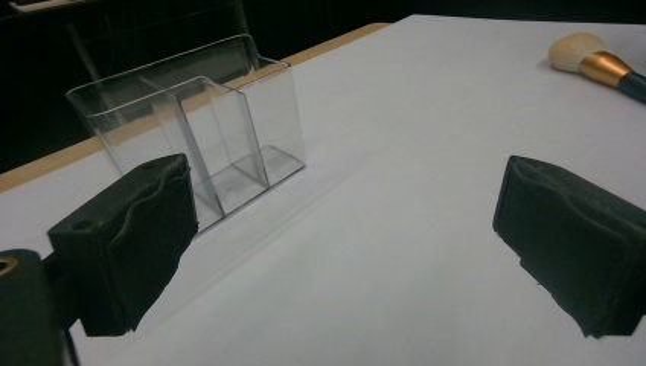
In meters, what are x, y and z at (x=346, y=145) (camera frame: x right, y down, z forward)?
(0.021, -0.034, 0.304)

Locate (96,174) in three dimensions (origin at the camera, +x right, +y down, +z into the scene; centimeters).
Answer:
(-21.7, -0.8, 31.4)

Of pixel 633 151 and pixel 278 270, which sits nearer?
pixel 278 270

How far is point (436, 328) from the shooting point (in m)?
0.159

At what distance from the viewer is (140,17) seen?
1558 mm

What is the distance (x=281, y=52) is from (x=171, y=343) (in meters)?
2.603

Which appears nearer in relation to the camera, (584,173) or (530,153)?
(584,173)

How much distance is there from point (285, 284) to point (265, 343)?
0.035 metres

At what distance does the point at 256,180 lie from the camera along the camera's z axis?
0.249 m

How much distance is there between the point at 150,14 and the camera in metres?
1.580

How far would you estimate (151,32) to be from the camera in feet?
5.306

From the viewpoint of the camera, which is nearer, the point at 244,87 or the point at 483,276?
the point at 483,276

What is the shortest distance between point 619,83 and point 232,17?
1936 mm

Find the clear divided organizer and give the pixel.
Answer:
[189,121]

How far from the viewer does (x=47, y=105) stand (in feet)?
4.727

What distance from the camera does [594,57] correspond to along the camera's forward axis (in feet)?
1.112

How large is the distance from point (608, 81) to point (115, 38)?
1.802 meters

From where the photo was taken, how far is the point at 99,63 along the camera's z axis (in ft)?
4.743
